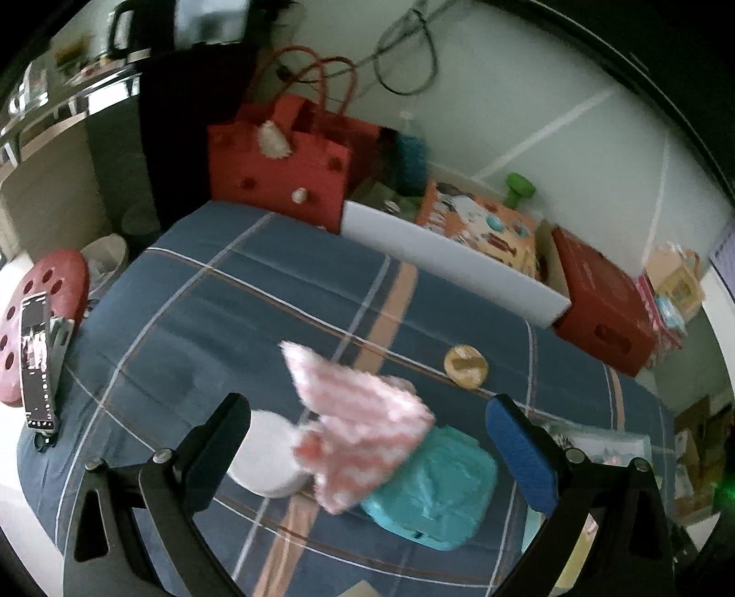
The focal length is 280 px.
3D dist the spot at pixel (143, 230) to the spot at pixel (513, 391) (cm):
87.0
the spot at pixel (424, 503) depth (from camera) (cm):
14.6
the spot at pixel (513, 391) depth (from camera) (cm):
30.2
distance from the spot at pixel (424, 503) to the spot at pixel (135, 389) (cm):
27.9
